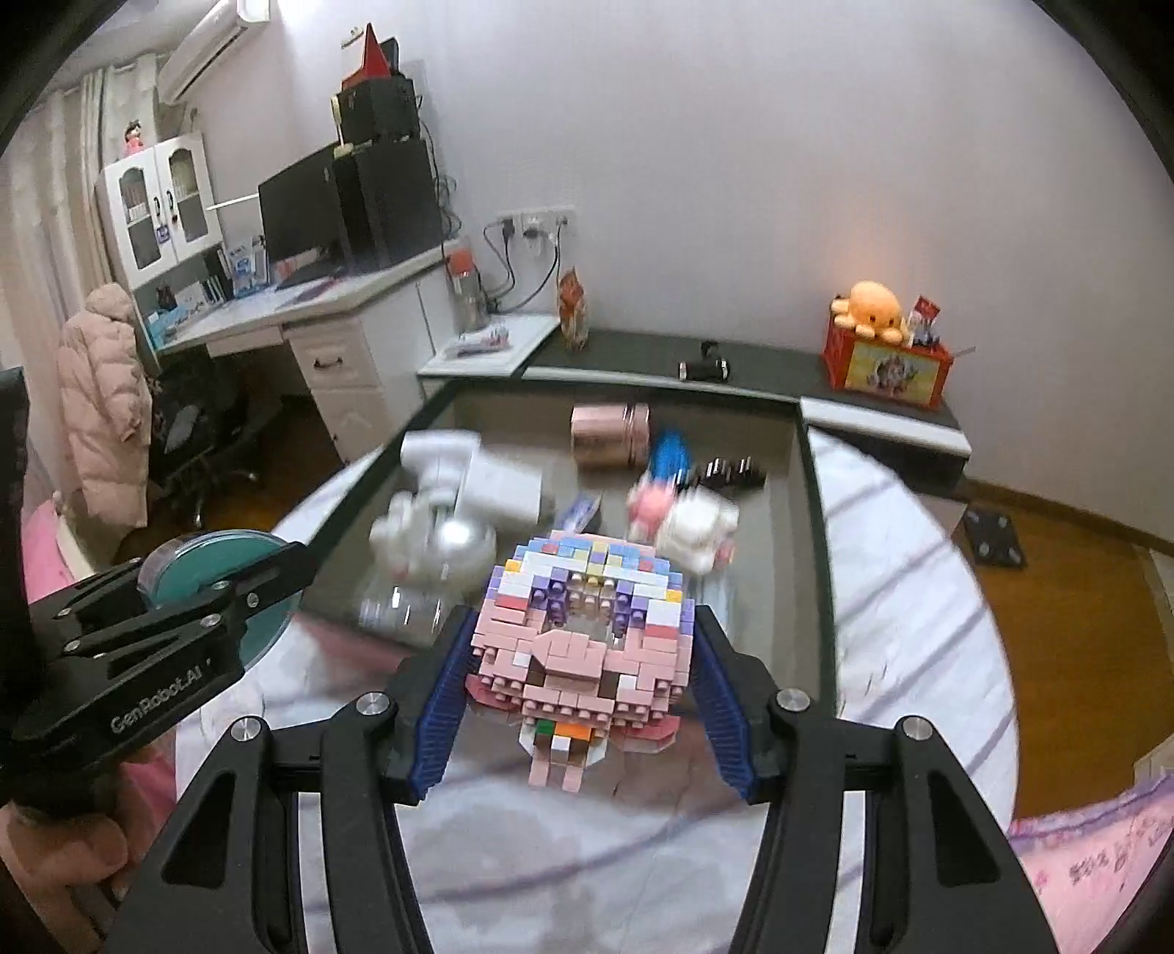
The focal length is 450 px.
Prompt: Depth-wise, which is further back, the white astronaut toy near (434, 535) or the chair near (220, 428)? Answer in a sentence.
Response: The chair, it's more distant.

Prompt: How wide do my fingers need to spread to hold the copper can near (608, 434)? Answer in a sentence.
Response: I'd estimate 5.5 cm.

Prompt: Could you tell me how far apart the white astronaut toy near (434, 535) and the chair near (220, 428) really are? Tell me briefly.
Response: Roughly 177.2 cm.

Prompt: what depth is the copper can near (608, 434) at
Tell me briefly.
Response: Maybe 30.7 cm.

